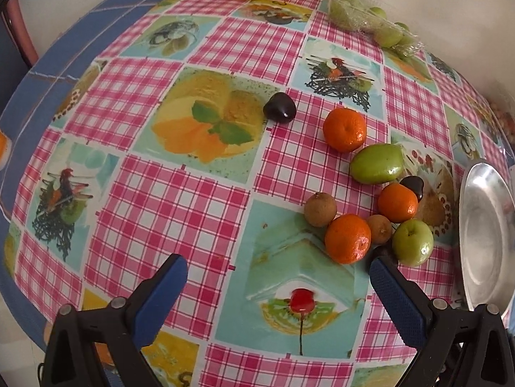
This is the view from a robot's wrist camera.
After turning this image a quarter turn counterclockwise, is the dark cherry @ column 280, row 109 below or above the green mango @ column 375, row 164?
below
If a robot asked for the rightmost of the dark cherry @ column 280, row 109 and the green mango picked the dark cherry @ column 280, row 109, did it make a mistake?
yes
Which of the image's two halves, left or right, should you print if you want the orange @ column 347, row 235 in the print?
right
